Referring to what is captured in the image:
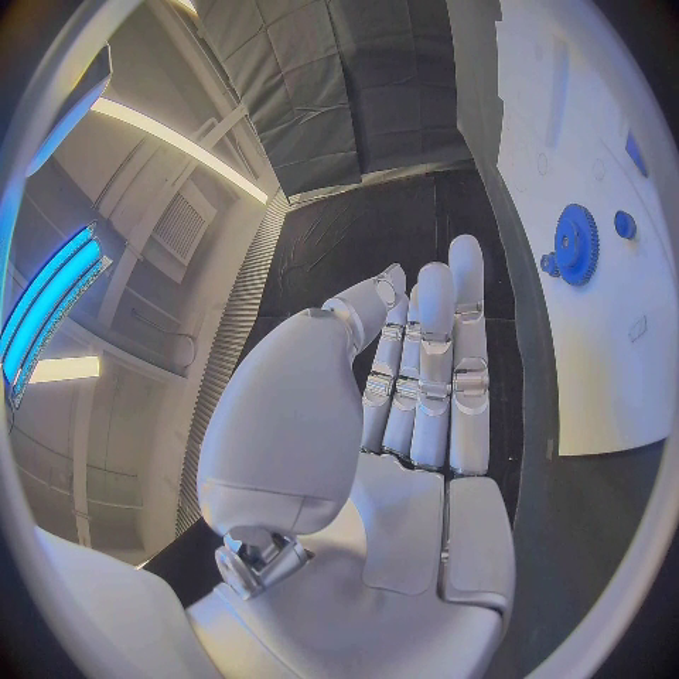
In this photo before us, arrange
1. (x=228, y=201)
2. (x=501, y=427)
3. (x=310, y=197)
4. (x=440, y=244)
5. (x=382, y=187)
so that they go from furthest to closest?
(x=228, y=201) > (x=310, y=197) > (x=382, y=187) > (x=440, y=244) > (x=501, y=427)

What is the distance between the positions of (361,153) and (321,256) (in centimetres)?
62.5

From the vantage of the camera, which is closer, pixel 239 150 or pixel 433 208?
pixel 433 208

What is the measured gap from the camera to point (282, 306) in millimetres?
1049

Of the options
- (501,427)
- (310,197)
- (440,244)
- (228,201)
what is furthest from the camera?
(228,201)

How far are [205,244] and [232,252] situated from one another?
0.290 metres

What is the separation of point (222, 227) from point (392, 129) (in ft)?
5.453

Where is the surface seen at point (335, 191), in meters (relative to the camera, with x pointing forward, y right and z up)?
(1.204, -0.054, 0.851)

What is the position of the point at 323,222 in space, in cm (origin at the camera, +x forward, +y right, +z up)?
(112.7, -12.9, 60.4)

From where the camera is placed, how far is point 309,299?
97.9 centimetres

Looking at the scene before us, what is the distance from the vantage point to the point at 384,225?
93.3cm

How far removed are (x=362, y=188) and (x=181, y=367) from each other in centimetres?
173.9

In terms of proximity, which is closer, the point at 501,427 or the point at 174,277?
the point at 501,427

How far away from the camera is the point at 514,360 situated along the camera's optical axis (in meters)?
0.554

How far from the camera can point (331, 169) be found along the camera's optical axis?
105.7 centimetres

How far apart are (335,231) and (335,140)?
1.499 ft

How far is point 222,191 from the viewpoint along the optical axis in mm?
1588

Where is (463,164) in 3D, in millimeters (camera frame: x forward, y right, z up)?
(879, 755, 895)

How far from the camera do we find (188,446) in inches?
42.22

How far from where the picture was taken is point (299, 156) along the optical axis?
1.000m

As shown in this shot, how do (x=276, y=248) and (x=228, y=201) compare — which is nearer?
(x=276, y=248)

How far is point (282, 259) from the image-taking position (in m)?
1.188

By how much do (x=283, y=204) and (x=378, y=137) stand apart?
3.163 ft
